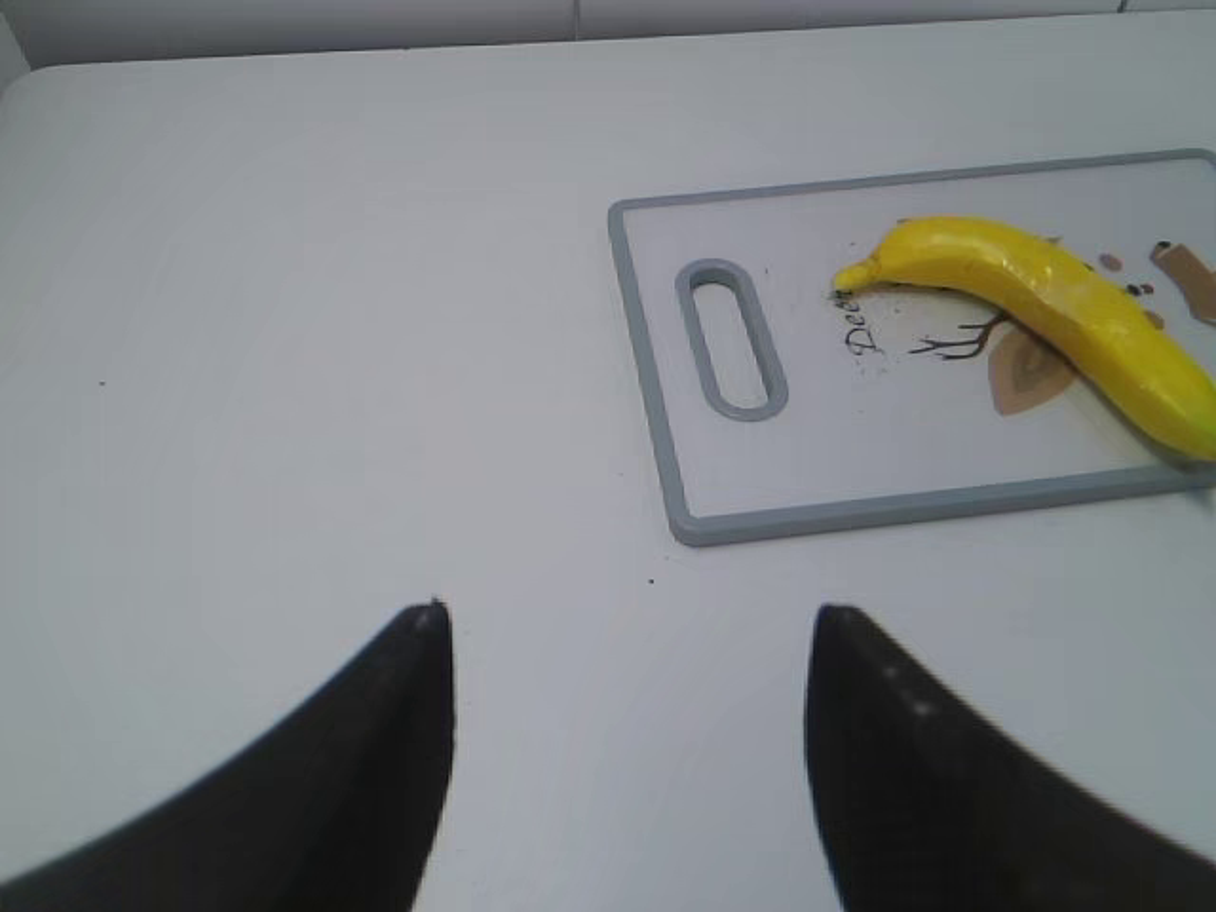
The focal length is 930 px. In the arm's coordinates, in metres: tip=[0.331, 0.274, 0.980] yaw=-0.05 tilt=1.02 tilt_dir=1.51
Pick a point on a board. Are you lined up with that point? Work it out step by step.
Board: at (648, 380)
Where the gripper would land if it went straight down: below the image
Gap right in the image ≈ 0.016 m
Gap up in the image ≈ 0.242 m
Image right, in the arm's axes = (cos(yaw), sin(yaw)) = (cos(-0.05), sin(-0.05)) = (0.999, -0.050)
Image up, in the arm's axes = (-sin(yaw), cos(yaw)) = (0.050, 0.999)
Move = gap right · image right + gap up · image up = 0.016 · (0.999, -0.050) + 0.242 · (0.050, 0.999) = (0.028, 0.241) m
Target = tip + move = (0.331, 0.274) + (0.028, 0.241) = (0.359, 0.515) m
Length of the move = √(0.028² + 0.241²) = 0.243 m
Lined up (within 0.02 m)? 0.243 ≥ 0.02, so no
